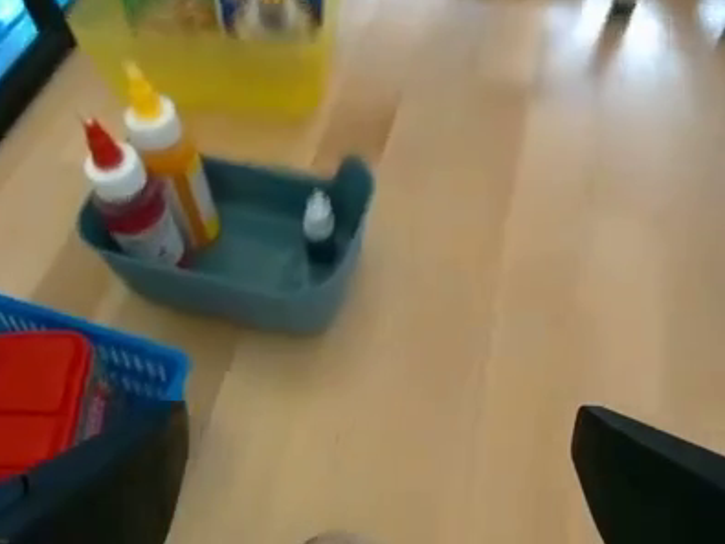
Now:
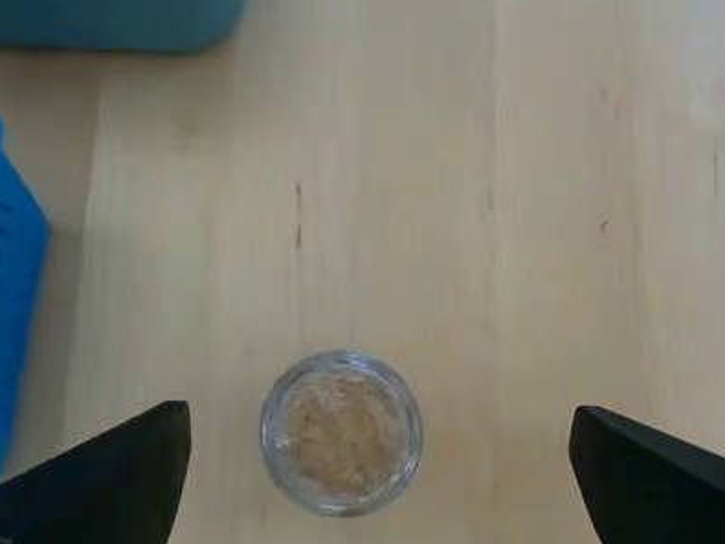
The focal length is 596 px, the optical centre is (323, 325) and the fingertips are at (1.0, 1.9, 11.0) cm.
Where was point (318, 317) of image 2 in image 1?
[337, 507]
